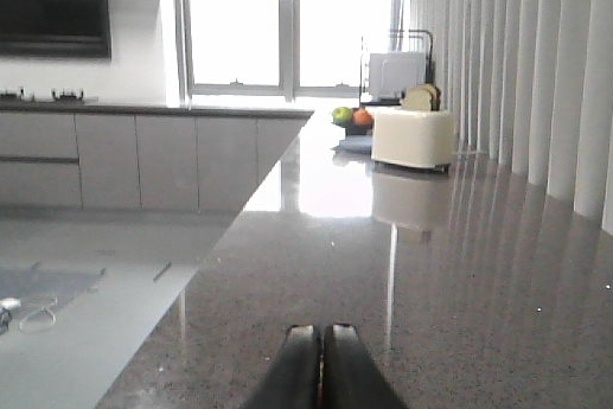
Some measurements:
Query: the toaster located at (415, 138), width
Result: 0.15 meters.
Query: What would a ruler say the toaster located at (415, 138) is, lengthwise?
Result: 0.23 meters.
